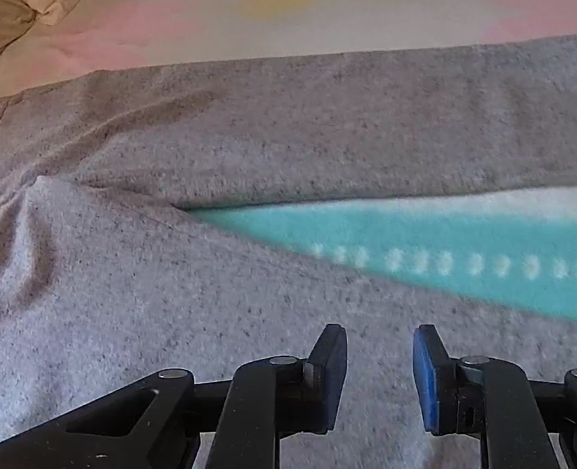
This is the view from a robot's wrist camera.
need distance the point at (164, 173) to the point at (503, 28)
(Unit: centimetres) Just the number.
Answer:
35.3
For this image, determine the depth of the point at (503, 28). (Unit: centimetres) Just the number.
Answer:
44.5
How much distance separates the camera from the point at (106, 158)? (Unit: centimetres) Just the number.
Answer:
41.7
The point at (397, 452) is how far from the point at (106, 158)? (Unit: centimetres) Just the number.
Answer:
33.1
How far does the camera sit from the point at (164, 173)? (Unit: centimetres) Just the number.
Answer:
37.7
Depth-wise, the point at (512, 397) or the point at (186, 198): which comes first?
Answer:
point at (512, 397)
